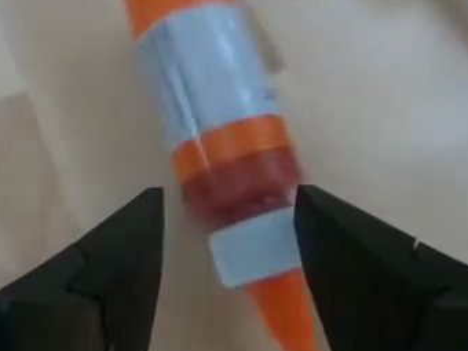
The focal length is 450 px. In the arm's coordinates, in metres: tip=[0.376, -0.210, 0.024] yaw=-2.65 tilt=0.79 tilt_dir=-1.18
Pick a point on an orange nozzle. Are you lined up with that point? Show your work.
Orange nozzle: pixel (278, 293)
Where the gripper would land if lowered vertically: (235, 206)
Offset right in the image ~ 0.011 m
Offset up in the image ~ -0.020 m
Image right, in the arm's axes = (cos(yaw), sin(yaw)) = (cos(-2.65), sin(-2.65)) = (-0.882, -0.472)
Image up, in the arm's axes = (-sin(yaw), cos(yaw)) = (0.472, -0.882)
Move = offset right * image right + offset up * image up = 0.011 * (-0.882, -0.472) + (-0.020) * (0.472, -0.882) = (-0.019, 0.012) m
Target = tip + move = (0.376, -0.210) + (-0.019, 0.012) = (0.357, -0.198) m
Distance to move = sqrt((-0.019)**2 + 0.012**2) = 0.022 m
Lined up (within 0.02 m)? 0.022 >= 0.02, so no
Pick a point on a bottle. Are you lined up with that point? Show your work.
Bottle: pixel (229, 143)
Where the gripper would land if lowered vertically: (235, 206)
Offset right in the image ~ -0.002 m
Offset up in the image ~ 0.015 m
Image right, in the arm's axes = (cos(yaw), sin(yaw)) = (cos(-2.65), sin(-2.65)) = (-0.882, -0.472)
Image up, in the arm's axes = (-sin(yaw), cos(yaw)) = (0.472, -0.882)
Move = offset right * image right + offset up * image up = -0.002 * (-0.882, -0.472) + 0.015 * (0.472, -0.882) = (0.009, -0.012) m
Target = tip + move = (0.376, -0.210) + (0.009, -0.012) = (0.385, -0.222) m
Distance to move = sqrt(0.009**2 + (-0.012)**2) = 0.015 m
Lined up (within 0.02 m)? 0.015 < 0.02, so yes
